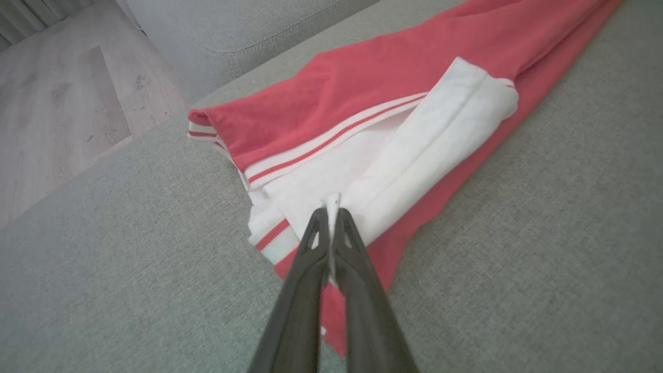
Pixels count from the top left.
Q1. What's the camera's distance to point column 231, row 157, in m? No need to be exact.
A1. 0.16 m

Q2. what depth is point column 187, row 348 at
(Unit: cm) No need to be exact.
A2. 12 cm

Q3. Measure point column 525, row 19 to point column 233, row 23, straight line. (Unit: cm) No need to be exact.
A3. 41 cm

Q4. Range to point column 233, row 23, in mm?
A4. 408 mm

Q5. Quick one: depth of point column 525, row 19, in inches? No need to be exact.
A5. 7 in

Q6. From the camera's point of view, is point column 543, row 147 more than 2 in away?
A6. yes

